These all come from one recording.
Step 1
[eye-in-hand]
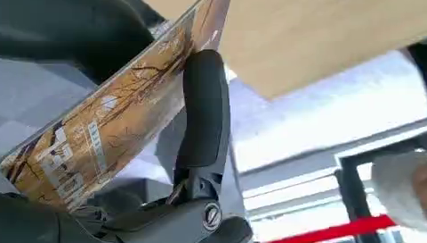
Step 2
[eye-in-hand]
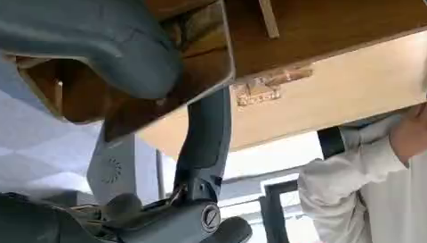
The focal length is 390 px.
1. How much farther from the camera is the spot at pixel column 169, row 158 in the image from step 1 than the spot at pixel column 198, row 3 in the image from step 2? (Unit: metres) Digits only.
1.2
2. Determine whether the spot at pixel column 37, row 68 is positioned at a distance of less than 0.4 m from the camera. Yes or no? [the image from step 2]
yes
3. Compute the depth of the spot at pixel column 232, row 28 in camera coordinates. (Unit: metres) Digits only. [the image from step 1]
0.4
